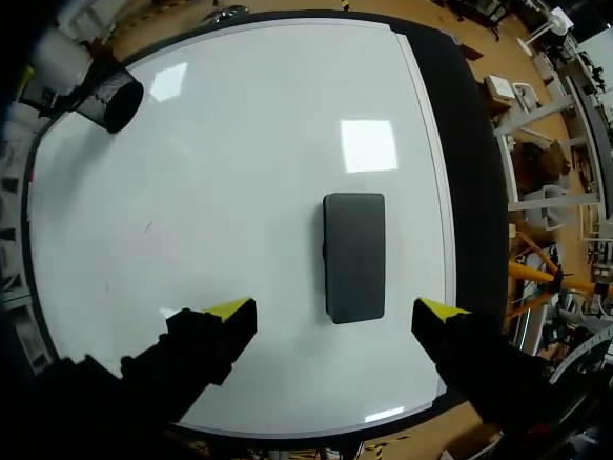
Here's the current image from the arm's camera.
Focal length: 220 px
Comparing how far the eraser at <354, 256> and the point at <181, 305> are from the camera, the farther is the point at <181, 305>.
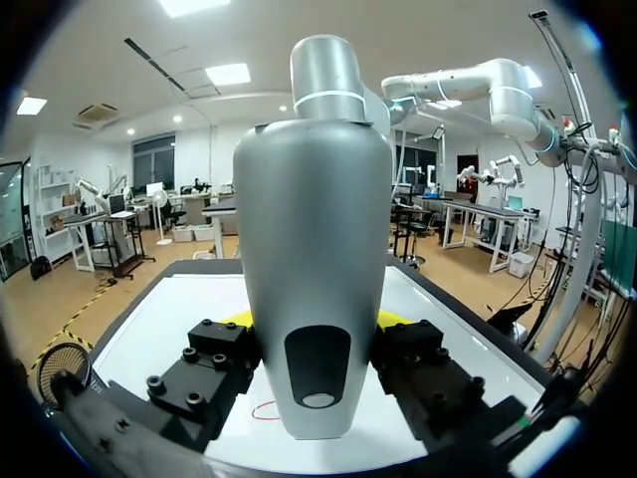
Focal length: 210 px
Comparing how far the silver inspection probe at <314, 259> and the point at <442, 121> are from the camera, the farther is the point at <442, 121>.
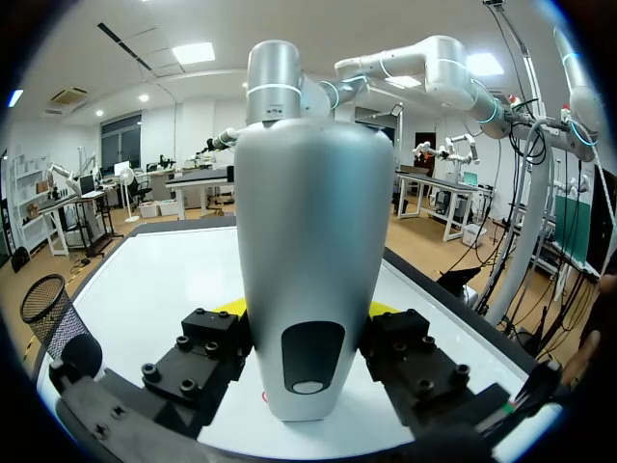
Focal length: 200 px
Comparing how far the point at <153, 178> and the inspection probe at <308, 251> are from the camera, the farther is the point at <153, 178>.
